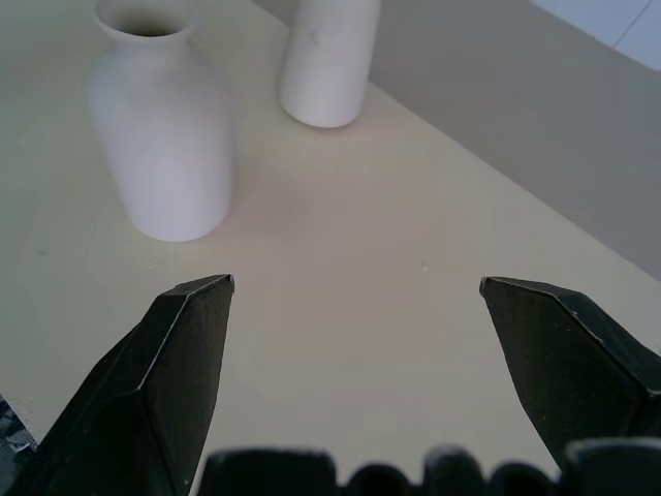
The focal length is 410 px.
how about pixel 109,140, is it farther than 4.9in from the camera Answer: yes
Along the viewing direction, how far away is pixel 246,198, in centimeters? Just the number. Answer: 33
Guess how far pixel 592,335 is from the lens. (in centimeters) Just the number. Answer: 7
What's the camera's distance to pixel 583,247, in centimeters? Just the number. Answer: 38
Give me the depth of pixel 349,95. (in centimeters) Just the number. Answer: 36
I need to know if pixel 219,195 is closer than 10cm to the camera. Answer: no
